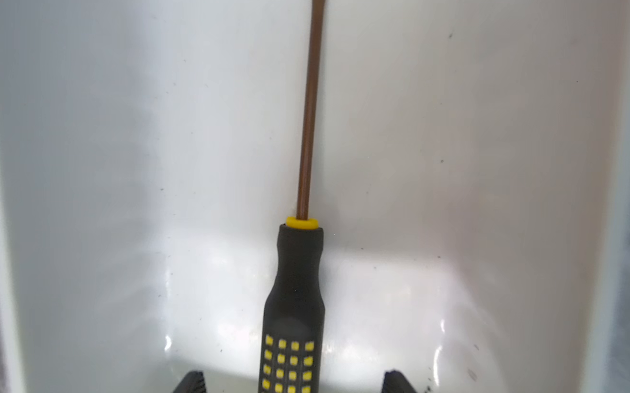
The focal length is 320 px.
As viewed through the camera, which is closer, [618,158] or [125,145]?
[618,158]

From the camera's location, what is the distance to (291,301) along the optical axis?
5.07 inches

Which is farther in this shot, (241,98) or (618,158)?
(241,98)

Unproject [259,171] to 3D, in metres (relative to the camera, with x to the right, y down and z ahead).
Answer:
(-0.026, -0.010, 0.145)

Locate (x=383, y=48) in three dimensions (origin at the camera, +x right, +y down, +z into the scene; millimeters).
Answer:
(28, -58, 137)

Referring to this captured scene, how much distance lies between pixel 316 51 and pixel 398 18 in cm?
3.5

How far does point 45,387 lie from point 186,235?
2.75 inches

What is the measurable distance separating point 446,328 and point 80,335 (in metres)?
0.15

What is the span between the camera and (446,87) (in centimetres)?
13.6

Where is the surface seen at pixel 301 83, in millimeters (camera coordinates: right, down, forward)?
(-6, -46, 140)

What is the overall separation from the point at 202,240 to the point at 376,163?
86mm

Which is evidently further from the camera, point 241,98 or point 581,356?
point 241,98

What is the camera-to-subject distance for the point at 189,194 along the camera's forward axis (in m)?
0.15

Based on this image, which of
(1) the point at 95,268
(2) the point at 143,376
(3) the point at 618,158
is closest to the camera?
(3) the point at 618,158

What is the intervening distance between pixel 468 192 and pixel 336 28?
0.09m

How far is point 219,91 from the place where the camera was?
0.14 m

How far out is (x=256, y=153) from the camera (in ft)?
0.47

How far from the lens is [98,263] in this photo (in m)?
0.12

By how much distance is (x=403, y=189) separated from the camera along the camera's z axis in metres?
0.14

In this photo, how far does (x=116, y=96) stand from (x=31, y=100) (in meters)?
0.03

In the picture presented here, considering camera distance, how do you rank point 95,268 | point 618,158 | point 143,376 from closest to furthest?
1. point 618,158
2. point 95,268
3. point 143,376

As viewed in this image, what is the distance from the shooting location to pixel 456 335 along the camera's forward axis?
0.14m

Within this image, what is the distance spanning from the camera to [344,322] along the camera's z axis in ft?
0.50
